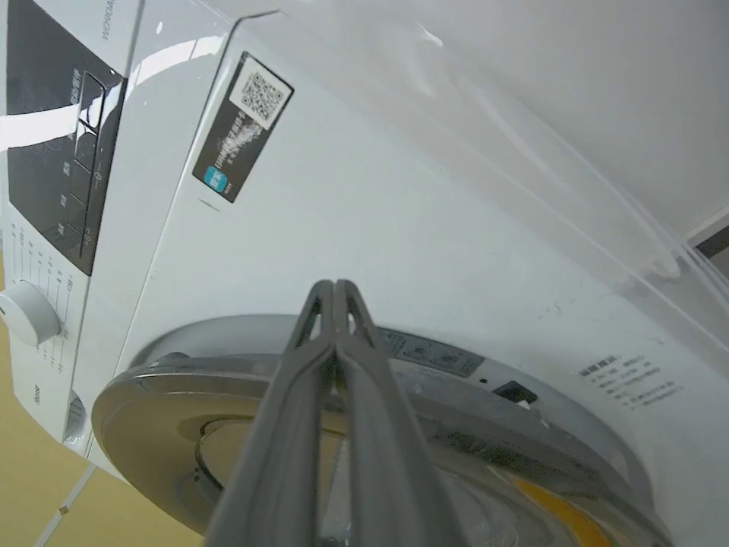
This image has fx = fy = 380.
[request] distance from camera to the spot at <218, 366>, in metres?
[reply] 0.211
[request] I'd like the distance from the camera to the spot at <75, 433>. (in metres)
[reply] 0.435
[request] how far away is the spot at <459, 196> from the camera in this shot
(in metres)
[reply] 0.166
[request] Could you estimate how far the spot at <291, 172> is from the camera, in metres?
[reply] 0.176
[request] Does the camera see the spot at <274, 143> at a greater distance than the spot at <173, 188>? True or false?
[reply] false
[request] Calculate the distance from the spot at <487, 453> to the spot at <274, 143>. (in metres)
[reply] 0.174
